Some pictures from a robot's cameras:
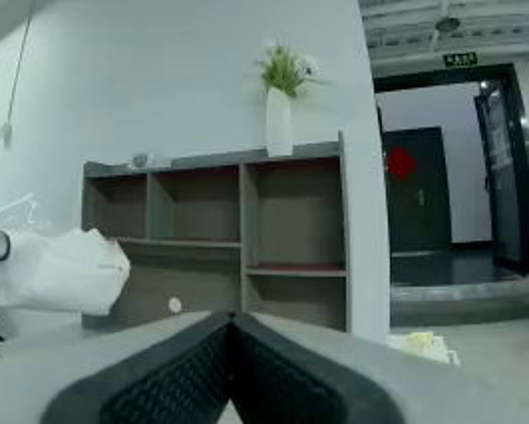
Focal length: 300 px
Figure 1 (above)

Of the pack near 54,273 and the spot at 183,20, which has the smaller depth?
pack near 54,273
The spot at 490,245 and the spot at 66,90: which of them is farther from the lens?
spot at 490,245
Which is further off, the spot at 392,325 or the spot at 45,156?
spot at 392,325
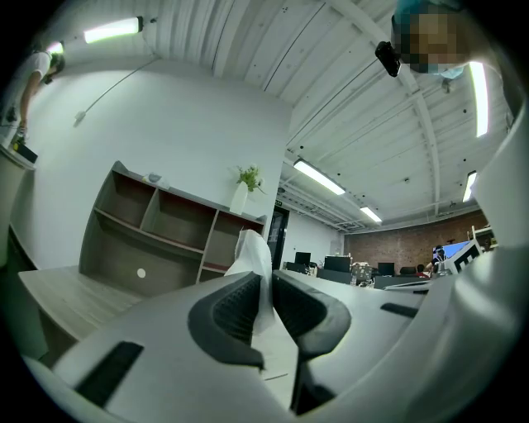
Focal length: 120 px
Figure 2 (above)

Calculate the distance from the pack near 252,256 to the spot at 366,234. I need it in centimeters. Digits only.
563
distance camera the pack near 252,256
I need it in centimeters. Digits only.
12
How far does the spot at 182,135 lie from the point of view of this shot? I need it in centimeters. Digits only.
66
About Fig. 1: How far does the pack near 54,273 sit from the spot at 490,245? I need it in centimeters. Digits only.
451
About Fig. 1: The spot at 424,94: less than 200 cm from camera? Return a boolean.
False
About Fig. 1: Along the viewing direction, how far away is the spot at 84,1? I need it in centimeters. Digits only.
119
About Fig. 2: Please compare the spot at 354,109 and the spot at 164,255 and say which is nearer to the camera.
spot at 164,255
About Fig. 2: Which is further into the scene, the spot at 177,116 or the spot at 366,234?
spot at 366,234
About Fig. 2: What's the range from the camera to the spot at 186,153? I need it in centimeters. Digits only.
66
